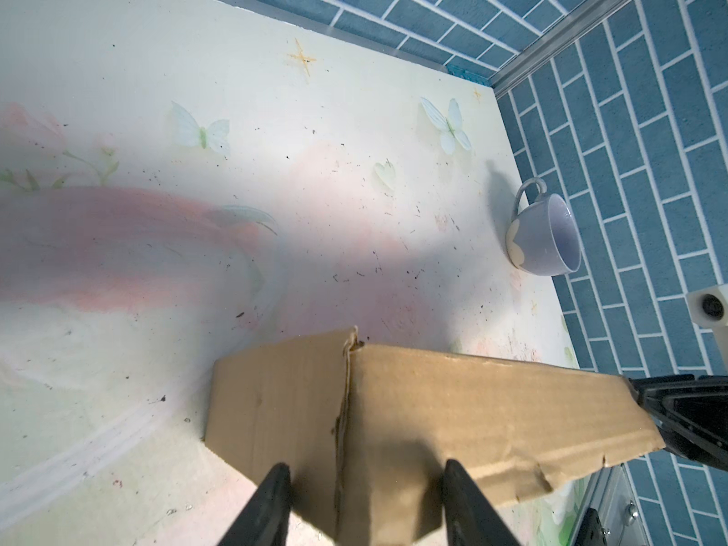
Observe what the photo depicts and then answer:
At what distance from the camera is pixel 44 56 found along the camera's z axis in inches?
7.83

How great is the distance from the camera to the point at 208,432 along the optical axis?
7.41 inches

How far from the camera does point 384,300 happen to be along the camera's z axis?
0.323 meters

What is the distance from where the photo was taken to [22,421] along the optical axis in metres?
0.150

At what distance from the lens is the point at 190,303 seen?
211 mm

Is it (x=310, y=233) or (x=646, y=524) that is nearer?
(x=310, y=233)

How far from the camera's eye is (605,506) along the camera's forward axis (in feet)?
1.788

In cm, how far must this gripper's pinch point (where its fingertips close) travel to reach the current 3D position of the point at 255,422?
6.1

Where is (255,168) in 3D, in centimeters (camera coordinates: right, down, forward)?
(-9.4, -8.2, 26.8)

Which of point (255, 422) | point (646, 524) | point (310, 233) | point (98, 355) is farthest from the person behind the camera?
point (646, 524)

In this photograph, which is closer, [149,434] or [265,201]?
[149,434]

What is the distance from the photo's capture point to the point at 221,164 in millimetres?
250

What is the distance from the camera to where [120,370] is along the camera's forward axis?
0.179 meters

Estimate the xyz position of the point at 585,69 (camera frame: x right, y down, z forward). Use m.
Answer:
(0.400, -0.340, 0.585)

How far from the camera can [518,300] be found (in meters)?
0.509

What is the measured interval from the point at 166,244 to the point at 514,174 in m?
0.610

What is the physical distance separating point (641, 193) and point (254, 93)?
2.125ft

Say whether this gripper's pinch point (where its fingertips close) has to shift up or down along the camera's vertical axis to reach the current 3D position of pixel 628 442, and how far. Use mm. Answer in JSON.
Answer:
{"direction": "down", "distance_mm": 52}

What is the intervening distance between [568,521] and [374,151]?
1.960ft

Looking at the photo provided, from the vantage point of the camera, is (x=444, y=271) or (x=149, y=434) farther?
(x=444, y=271)

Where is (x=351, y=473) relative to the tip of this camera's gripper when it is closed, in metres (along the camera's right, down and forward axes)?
(-0.002, -0.010, -0.015)

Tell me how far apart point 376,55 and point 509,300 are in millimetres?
381

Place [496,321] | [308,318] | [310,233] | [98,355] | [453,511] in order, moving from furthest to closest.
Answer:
[496,321] → [310,233] → [308,318] → [98,355] → [453,511]

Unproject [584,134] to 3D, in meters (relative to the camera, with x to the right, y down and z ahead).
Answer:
(0.416, -0.241, 0.602)

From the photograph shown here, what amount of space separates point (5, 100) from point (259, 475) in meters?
0.242

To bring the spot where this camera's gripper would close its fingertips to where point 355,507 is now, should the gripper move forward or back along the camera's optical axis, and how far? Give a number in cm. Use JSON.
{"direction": "back", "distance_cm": 1.8}

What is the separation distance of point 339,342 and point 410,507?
0.046 m
